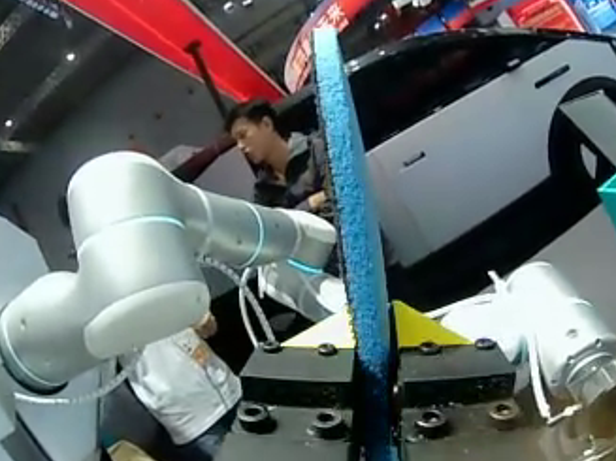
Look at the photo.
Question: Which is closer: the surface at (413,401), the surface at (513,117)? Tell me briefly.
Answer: The surface at (413,401), by the look of it.

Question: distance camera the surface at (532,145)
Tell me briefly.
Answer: I'd estimate 7.8 ft.

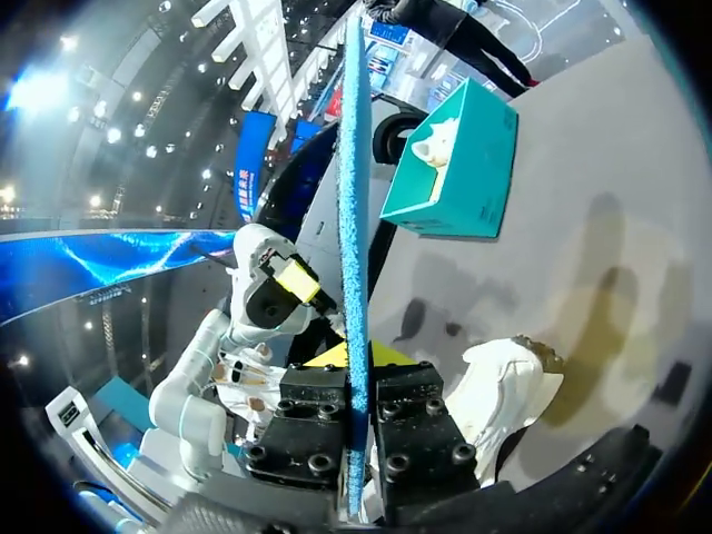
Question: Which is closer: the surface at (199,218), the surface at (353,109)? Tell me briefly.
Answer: The surface at (353,109), by the look of it.

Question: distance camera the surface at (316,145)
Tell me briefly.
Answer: I'd estimate 8.1 ft.

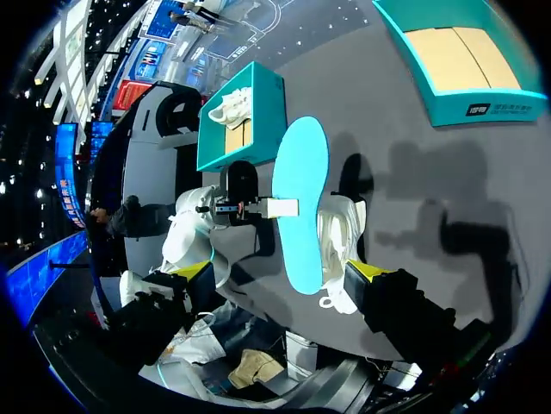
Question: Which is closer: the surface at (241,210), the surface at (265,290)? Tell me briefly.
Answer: The surface at (241,210), by the look of it.

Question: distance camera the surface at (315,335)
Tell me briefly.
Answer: I'd estimate 1.5 ft.

